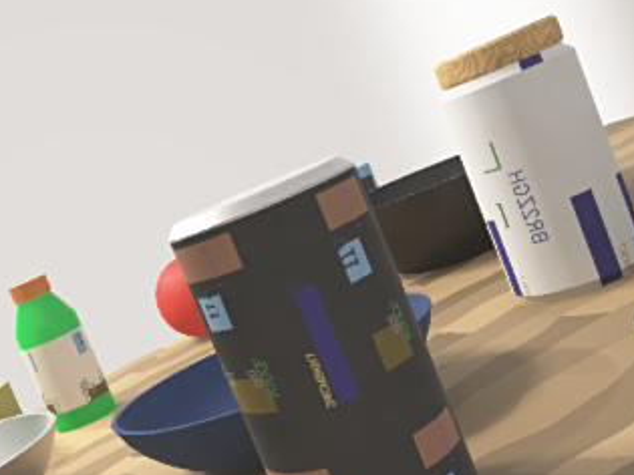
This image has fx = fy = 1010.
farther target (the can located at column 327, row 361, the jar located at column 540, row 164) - The jar
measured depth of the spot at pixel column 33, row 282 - 71.0 cm
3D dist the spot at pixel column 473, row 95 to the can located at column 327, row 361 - 26.8 cm
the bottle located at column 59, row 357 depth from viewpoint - 70.4 cm
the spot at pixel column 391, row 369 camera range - 32.4 cm
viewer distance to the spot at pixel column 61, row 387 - 70.5 cm
